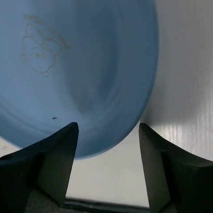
how much left or right till im lined up with the blue plate at x=80, y=66
left by 2.3 centimetres
What's the range from the camera to the blue plate at x=80, y=66?
roughly 14.1 centimetres
